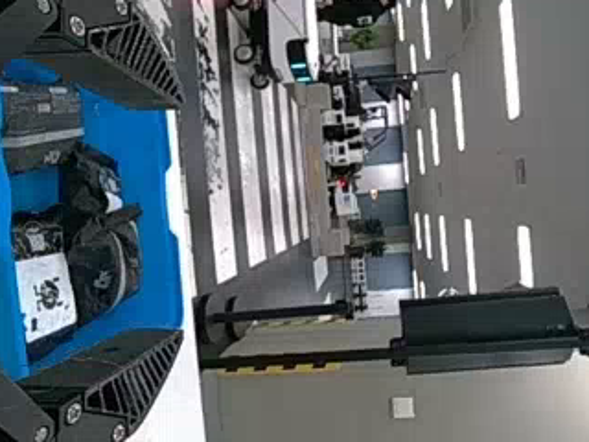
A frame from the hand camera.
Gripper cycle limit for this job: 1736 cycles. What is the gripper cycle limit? The gripper cycle limit is 1736 cycles.
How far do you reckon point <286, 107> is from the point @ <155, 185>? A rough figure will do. 532 centimetres
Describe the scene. The view is turned sideways and shows a large indoor space with a grey ceiling, strip lights and a floor with white stripes. Black gripper fingers reach in over a blue container holding dark packages, one with a white section and a black print. Other equipment, including a white wheeled machine with glowing cyan lights, stands in the background.
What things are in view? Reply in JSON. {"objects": ["blue container", "dark packages", "black gripper fingers", "white wheeled machine", "ceiling lights", "striped floor", "black stand", "plants"]}
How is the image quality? The image is low in resolution and a bit soft, with bright ceiling lights.
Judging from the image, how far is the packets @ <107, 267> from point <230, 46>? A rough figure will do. 339 centimetres
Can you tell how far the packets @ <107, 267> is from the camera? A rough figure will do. 41 centimetres
